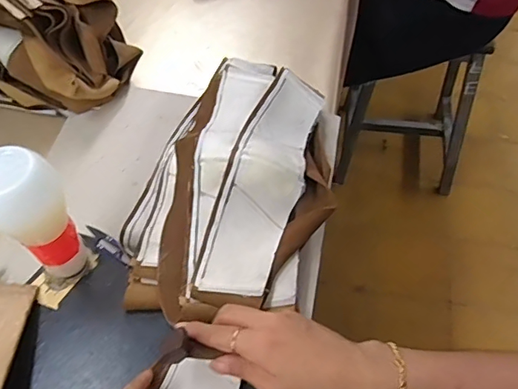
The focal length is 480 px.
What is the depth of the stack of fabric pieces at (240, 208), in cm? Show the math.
Endpoints: (290, 72), (128, 310)
Real span ≈ 35.0 cm
Apparent span = sqrt((290 - 128)^2 + (310 - 72)^2) = 288 px
Distance = focal length * real span / apparent span = 480 * 35.0 / 288 = 58.3 cm
